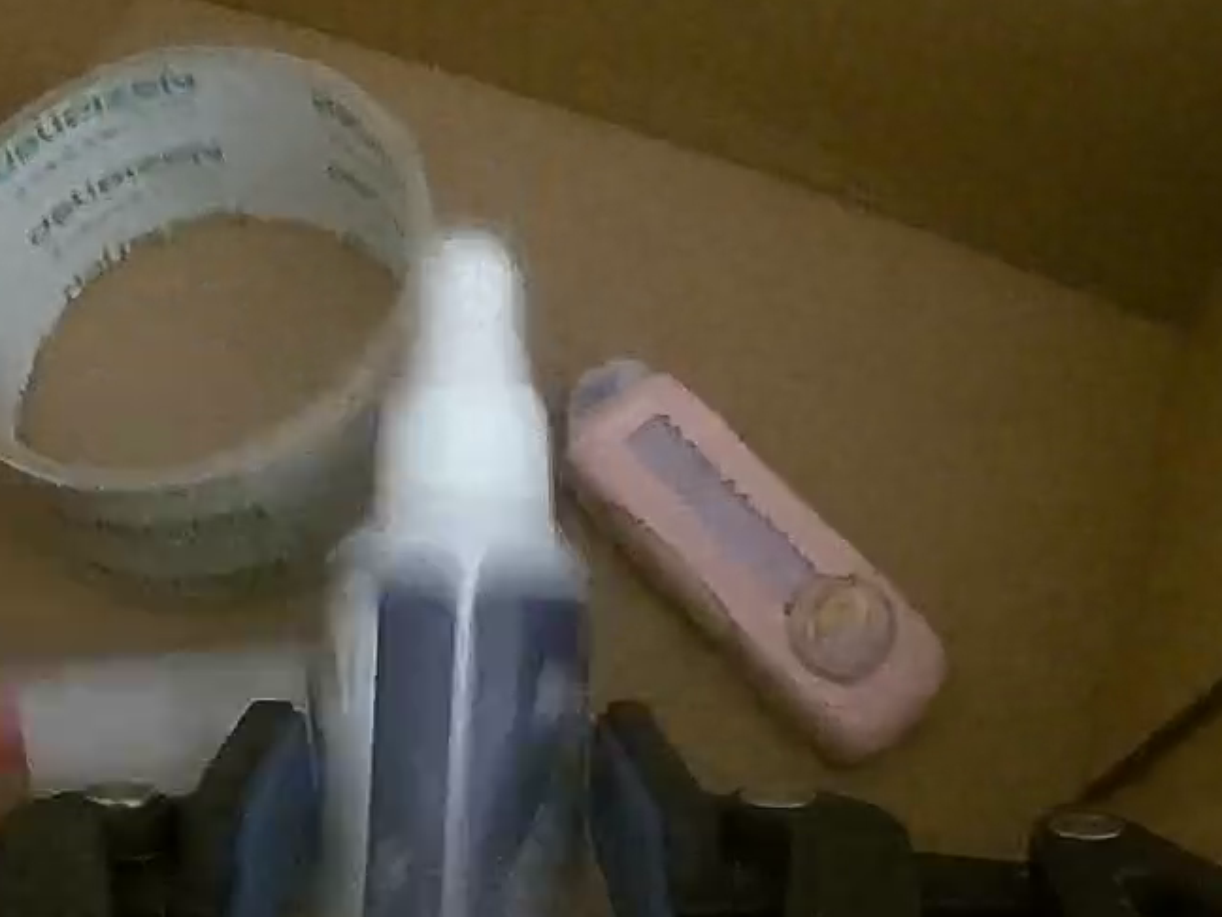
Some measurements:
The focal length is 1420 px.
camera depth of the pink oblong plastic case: 209 mm
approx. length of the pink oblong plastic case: 76 mm
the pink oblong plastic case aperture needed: 25 mm
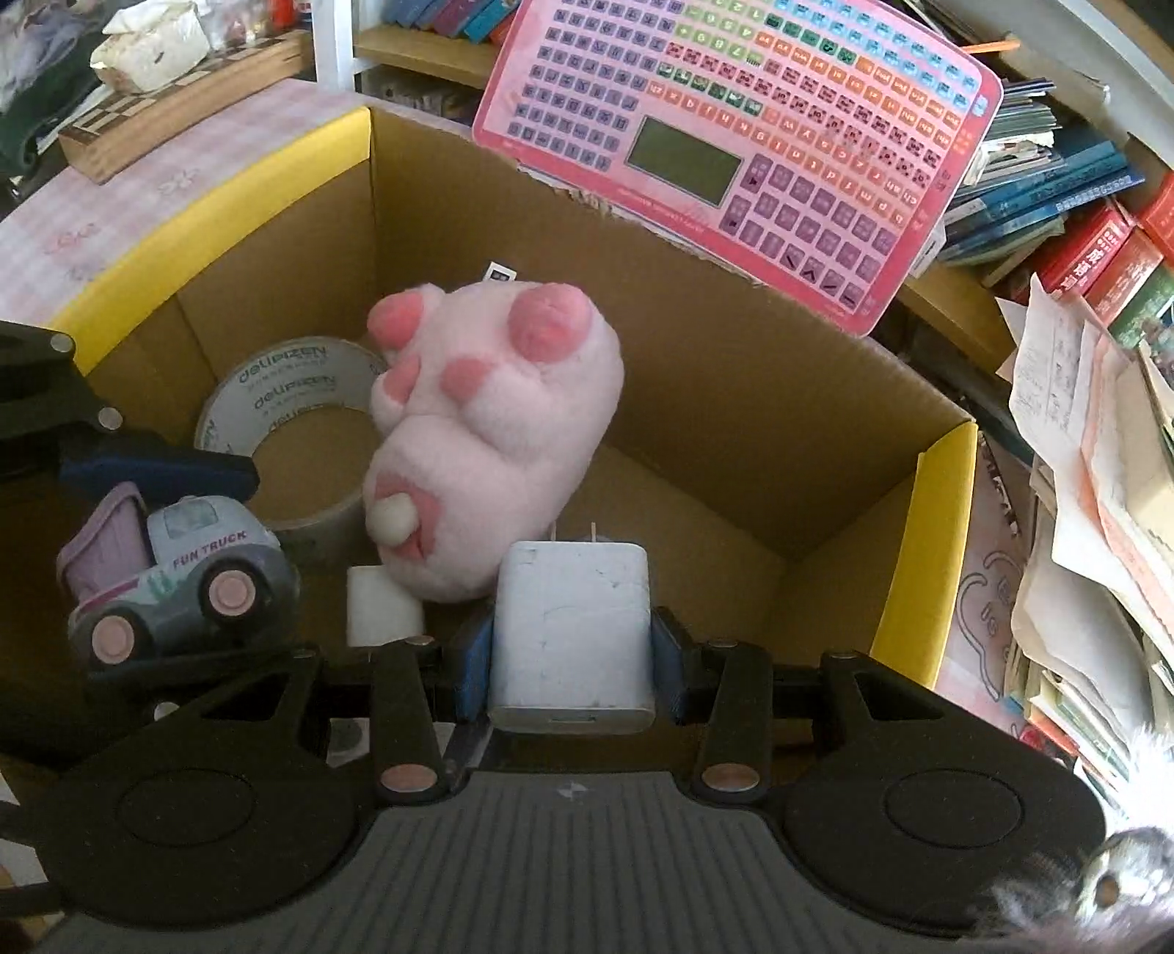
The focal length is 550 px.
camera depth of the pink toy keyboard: 280 mm
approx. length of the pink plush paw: 93 mm
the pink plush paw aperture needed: 66 mm
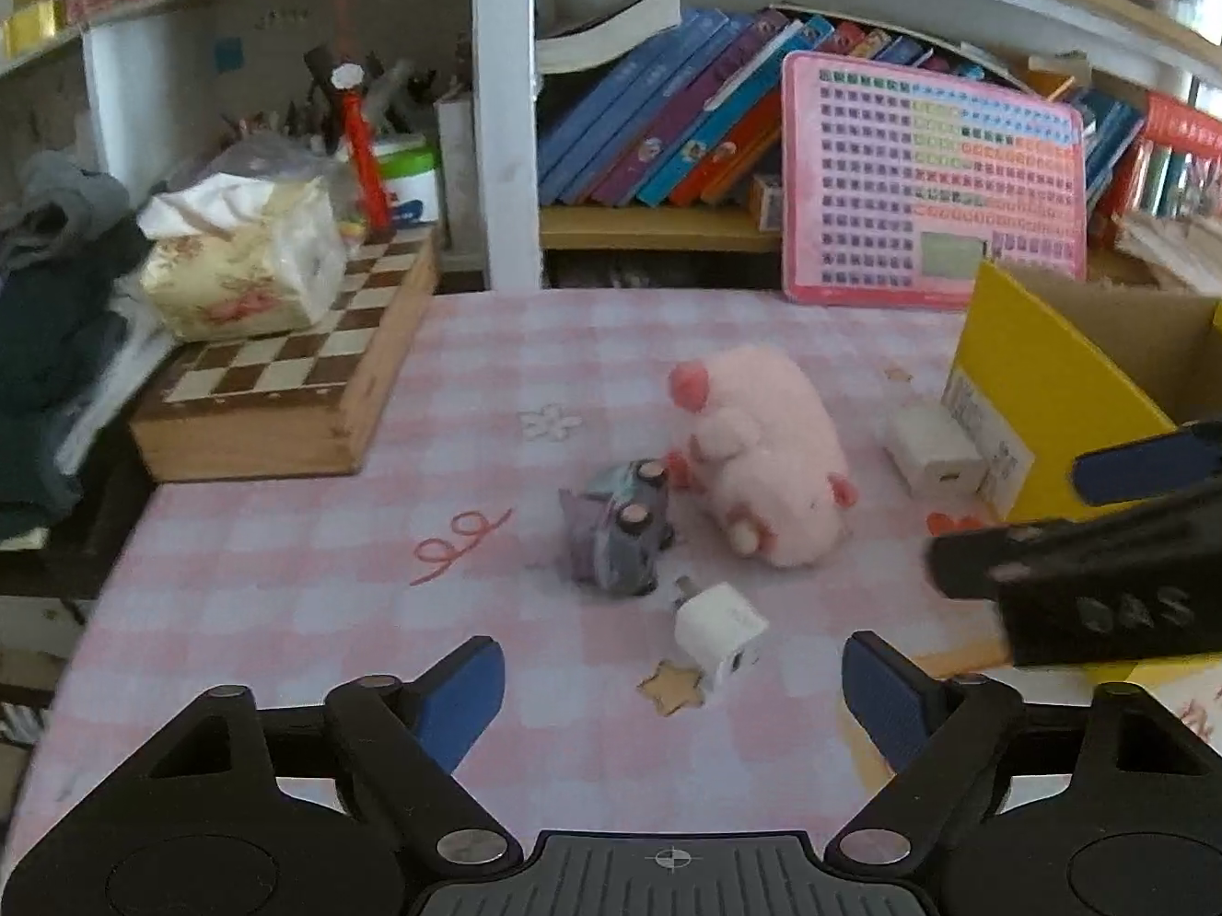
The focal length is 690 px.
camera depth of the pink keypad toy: 534 mm
